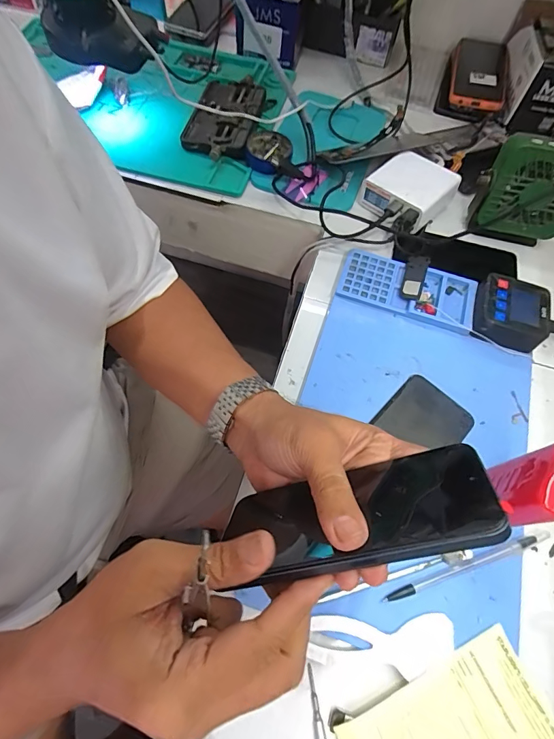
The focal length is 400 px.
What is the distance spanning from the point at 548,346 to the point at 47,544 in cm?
53.2

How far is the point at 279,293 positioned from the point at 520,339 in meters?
1.004

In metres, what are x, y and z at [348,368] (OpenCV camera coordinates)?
(0.072, -0.001, 0.401)

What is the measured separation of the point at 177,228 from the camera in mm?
569

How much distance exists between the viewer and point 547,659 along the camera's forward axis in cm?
31.1

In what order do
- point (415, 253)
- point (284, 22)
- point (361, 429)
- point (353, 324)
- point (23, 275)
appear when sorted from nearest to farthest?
point (23, 275) → point (361, 429) → point (353, 324) → point (415, 253) → point (284, 22)

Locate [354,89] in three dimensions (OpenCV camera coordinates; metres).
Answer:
(0.117, -0.420, 0.597)

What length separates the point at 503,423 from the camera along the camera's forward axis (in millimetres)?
391

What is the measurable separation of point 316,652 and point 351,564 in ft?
0.480

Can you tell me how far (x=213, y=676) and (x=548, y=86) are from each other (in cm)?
74.5

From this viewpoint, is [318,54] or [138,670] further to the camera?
[318,54]

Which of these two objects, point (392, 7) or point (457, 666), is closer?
point (457, 666)

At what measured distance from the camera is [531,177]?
0.433 metres

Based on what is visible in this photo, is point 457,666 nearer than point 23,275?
No

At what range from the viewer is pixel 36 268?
233 millimetres

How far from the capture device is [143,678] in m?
0.174

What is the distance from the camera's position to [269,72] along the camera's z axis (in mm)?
614

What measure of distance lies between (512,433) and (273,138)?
1.495 ft

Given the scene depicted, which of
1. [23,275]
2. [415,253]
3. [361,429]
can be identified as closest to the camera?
[23,275]

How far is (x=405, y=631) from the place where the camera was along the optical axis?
30.6 cm

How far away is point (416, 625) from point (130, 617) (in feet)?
0.750

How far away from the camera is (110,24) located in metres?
0.434

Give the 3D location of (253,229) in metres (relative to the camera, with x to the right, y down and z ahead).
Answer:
(-0.031, -0.184, 0.525)
